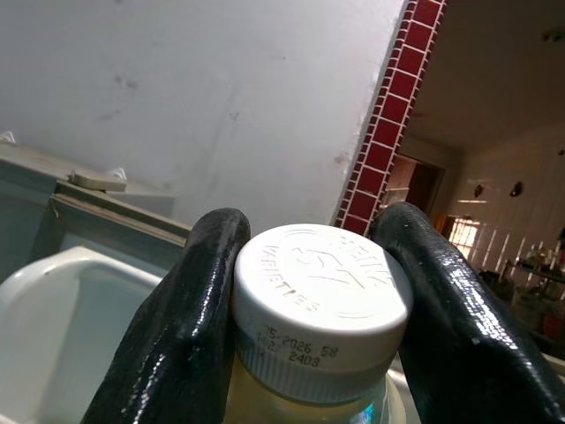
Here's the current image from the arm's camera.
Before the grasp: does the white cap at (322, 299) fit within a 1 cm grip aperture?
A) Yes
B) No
B
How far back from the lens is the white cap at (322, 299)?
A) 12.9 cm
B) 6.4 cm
B
